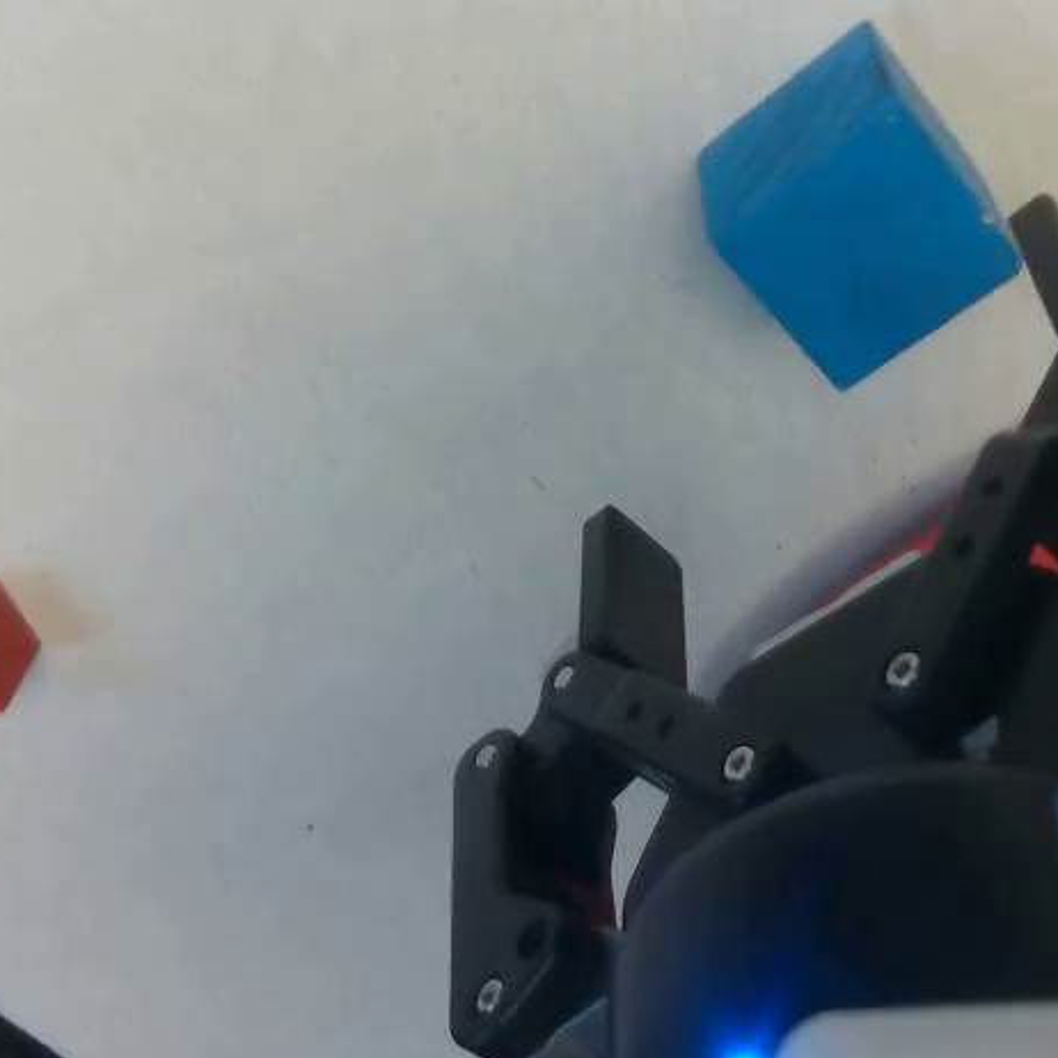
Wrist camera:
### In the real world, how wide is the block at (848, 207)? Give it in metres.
0.050 metres

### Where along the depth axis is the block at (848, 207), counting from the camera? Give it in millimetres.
290 millimetres

